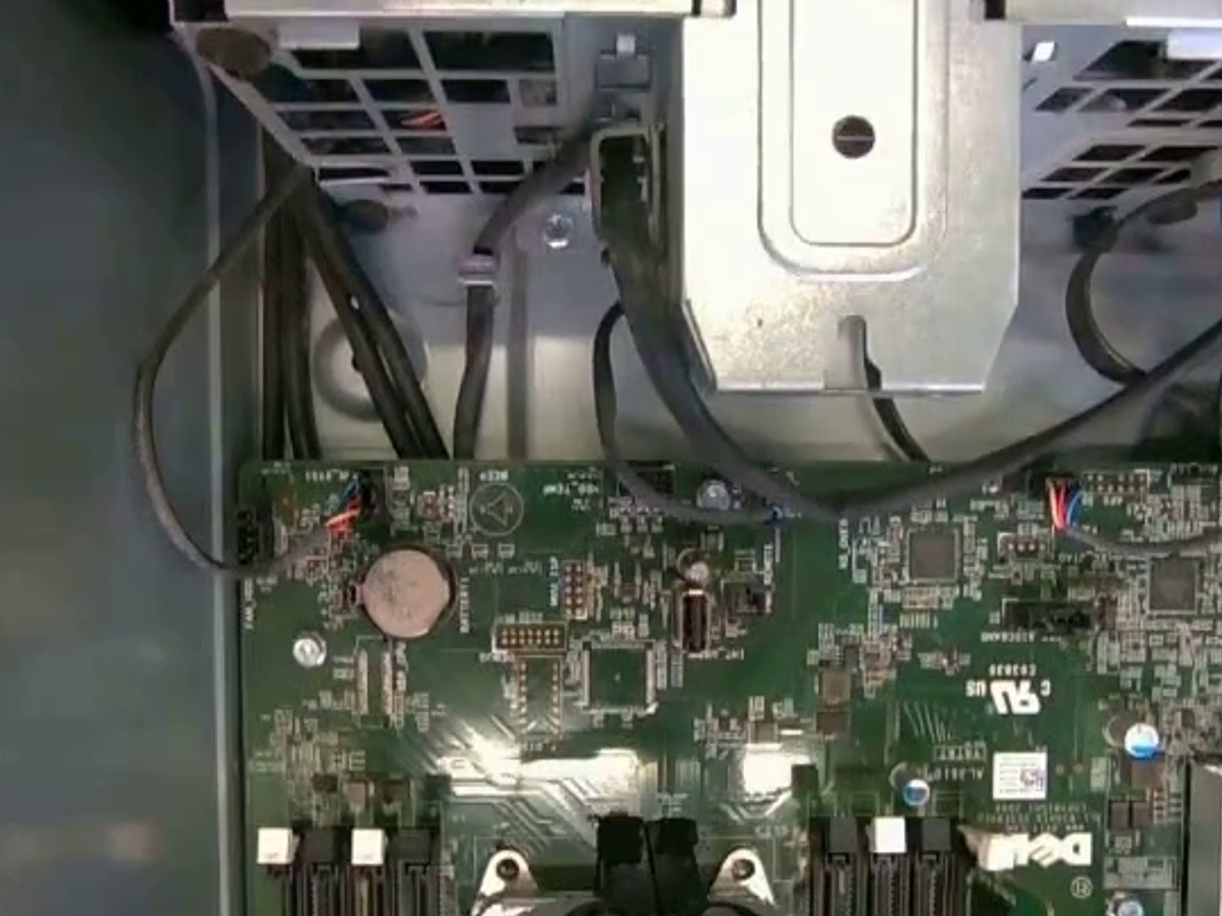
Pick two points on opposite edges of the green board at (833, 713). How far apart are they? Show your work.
Physical size ≈ 22.7 cm
Edge pixels: (244, 620), (1187, 769)
Apparent size = sqrt((1187 - 244)^2 + (769 - 620)^2) = 955 px
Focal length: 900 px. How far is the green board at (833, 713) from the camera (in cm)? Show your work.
Depth = focal length * physical size / apparent size = 900 * 22.7 / 955 = 21.4 cm
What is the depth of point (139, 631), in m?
0.168
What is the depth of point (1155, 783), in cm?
21.0
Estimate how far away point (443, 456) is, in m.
0.220
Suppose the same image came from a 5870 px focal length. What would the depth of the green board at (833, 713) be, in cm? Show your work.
Depth = focal length * physical size / apparent size = 5870 * 22.7 / 955 = 139.5 cm
